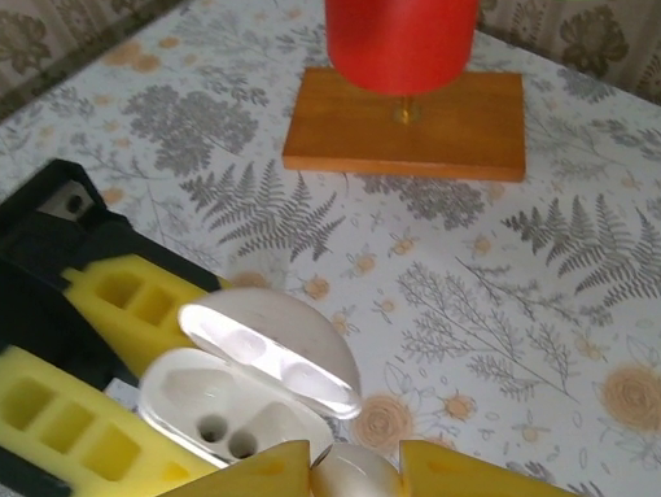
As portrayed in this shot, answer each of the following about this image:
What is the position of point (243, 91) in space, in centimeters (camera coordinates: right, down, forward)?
(-9.1, -16.3, 53.8)

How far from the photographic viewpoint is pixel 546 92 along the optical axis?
49.0 centimetres

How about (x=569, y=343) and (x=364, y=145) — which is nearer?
(x=569, y=343)

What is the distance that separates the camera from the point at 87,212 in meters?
0.17

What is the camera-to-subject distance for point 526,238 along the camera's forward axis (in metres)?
0.40

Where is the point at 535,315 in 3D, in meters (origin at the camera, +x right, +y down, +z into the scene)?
(0.152, 0.050, 0.366)

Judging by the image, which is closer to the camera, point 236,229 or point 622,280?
point 622,280

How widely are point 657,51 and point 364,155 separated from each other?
0.931 ft

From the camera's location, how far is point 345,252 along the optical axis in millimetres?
416

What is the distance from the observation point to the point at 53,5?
61.0cm

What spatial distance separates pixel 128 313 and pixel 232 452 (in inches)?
1.82

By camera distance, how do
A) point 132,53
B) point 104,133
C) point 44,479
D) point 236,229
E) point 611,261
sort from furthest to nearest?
point 132,53 > point 104,133 > point 236,229 > point 611,261 > point 44,479

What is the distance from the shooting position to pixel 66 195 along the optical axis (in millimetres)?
161

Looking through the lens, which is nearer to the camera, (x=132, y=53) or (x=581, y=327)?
(x=581, y=327)

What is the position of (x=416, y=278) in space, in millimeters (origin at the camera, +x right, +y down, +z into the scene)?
(68, 24, 395)

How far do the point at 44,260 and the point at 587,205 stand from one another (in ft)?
1.32

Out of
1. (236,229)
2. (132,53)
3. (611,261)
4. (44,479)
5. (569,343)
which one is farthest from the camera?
(132,53)

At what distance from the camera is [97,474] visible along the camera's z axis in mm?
110

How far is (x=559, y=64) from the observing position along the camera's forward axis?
52.9cm

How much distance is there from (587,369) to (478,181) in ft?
0.59

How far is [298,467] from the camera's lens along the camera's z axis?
7.8 cm

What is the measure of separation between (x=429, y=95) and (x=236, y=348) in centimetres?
41.1

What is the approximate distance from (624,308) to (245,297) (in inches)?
13.41
